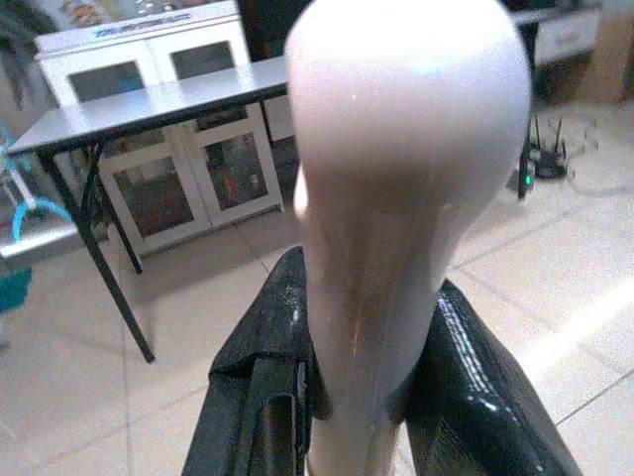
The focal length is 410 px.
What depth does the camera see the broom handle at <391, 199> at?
around 4.8 cm
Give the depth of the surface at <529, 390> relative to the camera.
around 6.0 cm
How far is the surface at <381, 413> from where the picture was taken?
around 6.8 cm
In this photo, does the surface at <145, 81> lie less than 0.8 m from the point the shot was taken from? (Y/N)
N
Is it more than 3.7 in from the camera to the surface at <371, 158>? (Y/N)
N
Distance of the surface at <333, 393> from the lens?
around 6.5 cm
